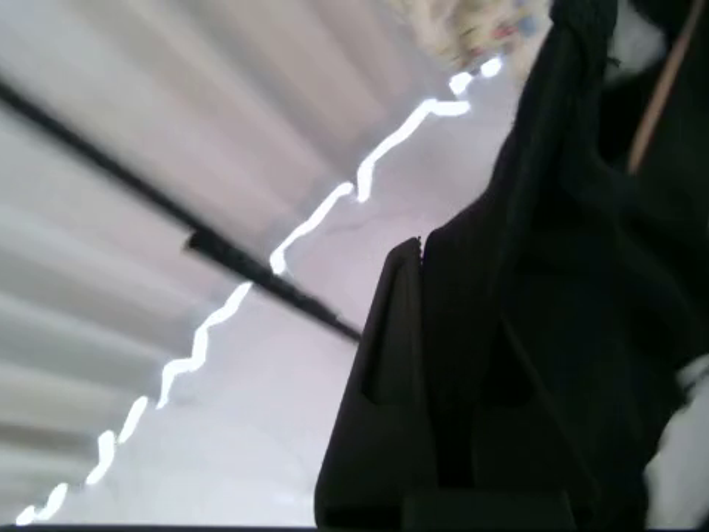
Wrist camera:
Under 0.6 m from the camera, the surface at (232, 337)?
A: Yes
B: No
B
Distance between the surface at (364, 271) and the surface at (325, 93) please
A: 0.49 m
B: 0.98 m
A
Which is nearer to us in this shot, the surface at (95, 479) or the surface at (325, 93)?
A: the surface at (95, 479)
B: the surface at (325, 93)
B
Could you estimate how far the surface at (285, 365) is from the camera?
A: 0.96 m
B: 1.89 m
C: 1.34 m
C
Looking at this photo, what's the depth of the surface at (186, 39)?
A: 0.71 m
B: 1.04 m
B
